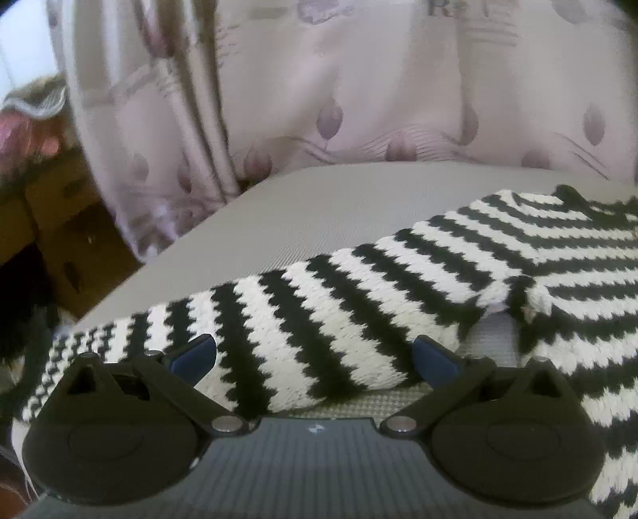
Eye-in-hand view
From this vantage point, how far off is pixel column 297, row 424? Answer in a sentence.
Looking through the camera, pixel column 297, row 424 is about 6.1 centimeters away.
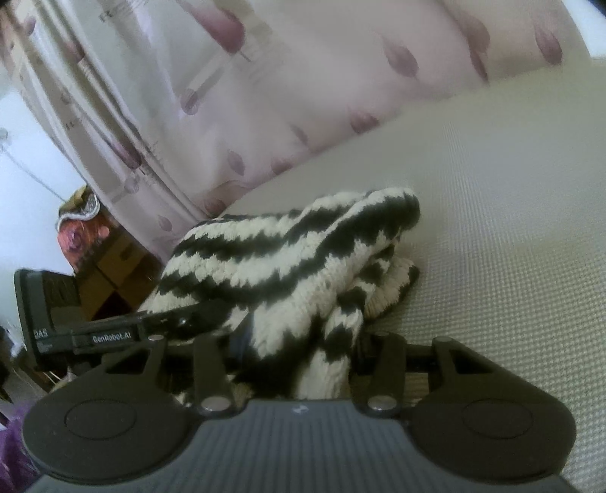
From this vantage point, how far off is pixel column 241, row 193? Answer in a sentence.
Looking through the camera, pixel column 241, row 193 is about 83.9 centimeters away.
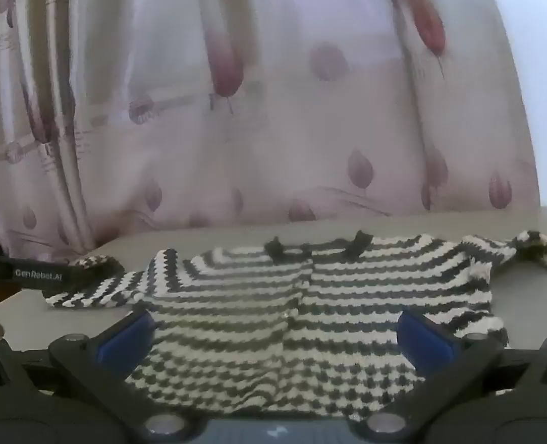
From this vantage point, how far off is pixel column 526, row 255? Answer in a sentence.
Looking through the camera, pixel column 526, row 255 is about 46.0 centimeters away.
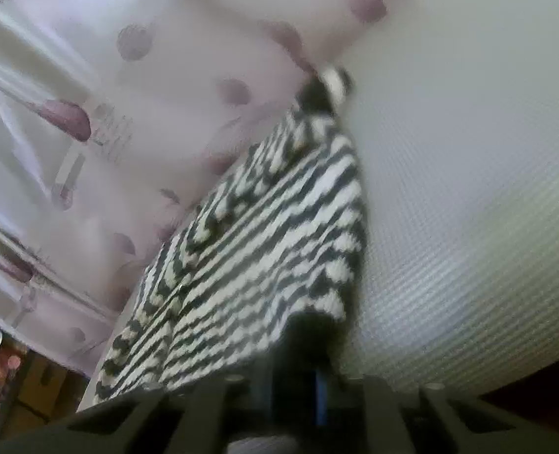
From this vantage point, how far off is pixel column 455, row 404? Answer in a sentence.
Looking through the camera, pixel column 455, row 404 is about 7.2 centimeters away.
